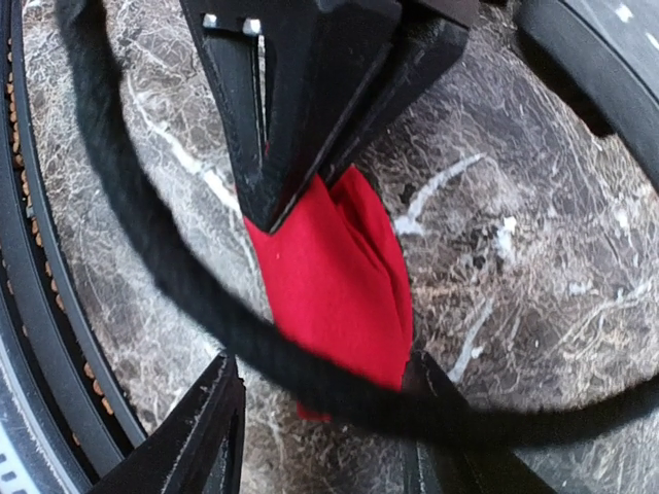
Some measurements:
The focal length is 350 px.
Q1. Left/right offset of the red fabric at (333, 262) with respect to the end effector? Answer in a sentence.
A1. Laterally, the red fabric lies away from the gripper tips by 0.2cm to the right.

Q2. Work out how far the red fabric is from the camera's viewpoint. Answer in a sentence.
A2. From where the picture was taken, the red fabric is about 9.7cm away.

